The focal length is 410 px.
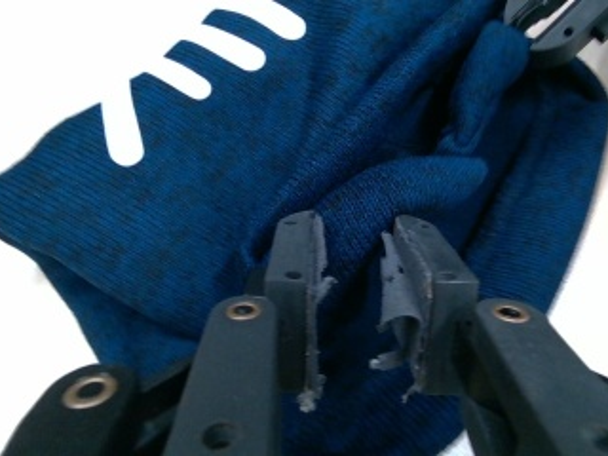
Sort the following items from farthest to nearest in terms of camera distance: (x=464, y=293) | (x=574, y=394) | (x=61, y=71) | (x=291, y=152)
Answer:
(x=61, y=71) → (x=291, y=152) → (x=464, y=293) → (x=574, y=394)

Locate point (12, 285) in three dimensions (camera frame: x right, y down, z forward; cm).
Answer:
(-10.7, 2.1, 15.5)

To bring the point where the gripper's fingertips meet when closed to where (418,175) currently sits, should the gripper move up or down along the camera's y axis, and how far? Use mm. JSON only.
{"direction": "up", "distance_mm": 22}

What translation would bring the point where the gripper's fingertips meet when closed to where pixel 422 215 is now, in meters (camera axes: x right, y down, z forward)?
(0.020, -0.011, 0.005)

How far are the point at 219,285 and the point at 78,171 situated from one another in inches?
2.28

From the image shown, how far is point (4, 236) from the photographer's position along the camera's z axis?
106 mm

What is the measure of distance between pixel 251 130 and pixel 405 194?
5.8 cm

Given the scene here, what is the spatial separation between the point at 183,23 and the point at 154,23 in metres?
0.016

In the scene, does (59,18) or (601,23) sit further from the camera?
(59,18)

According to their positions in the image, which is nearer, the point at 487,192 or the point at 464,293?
the point at 464,293

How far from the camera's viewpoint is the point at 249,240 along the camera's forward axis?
0.365 feet

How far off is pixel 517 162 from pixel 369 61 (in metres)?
0.071

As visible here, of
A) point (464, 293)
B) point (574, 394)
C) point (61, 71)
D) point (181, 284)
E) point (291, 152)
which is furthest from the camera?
point (61, 71)

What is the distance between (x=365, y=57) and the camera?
5.55 inches

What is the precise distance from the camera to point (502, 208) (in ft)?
0.475

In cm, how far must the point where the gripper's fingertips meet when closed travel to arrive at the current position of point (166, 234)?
5.8

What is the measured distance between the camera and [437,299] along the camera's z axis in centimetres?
7.4

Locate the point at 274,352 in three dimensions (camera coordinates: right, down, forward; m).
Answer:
(-0.004, 0.019, 0.061)

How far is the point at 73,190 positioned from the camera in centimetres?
12.5

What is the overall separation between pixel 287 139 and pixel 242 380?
0.319ft

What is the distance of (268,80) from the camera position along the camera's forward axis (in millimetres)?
142

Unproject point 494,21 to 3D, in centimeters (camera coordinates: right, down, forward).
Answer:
(6.9, -7.5, 14.6)

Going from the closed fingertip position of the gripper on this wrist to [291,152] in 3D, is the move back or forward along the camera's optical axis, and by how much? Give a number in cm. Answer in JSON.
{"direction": "forward", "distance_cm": 2.4}

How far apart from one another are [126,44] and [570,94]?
0.227 meters

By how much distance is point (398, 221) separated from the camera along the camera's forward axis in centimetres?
10.4

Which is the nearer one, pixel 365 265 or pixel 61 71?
pixel 365 265

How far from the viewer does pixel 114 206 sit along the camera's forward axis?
126 mm
